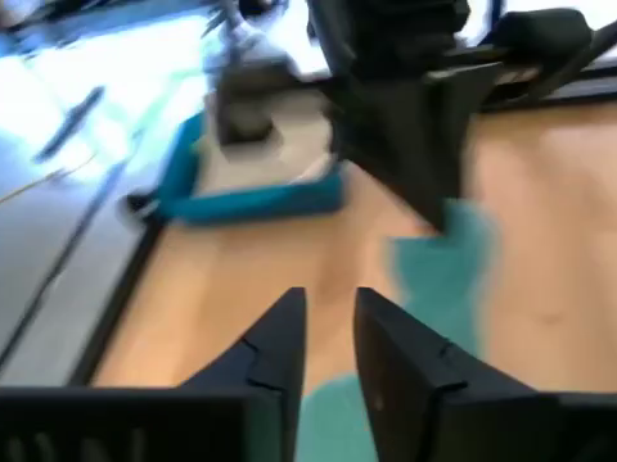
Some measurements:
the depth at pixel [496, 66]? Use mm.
197 mm
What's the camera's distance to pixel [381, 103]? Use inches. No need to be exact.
7 in
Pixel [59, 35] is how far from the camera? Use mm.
3247 mm
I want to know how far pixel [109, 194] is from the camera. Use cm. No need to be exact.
207 cm
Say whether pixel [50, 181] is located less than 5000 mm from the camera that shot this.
Yes
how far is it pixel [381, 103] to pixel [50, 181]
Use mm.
2584 mm
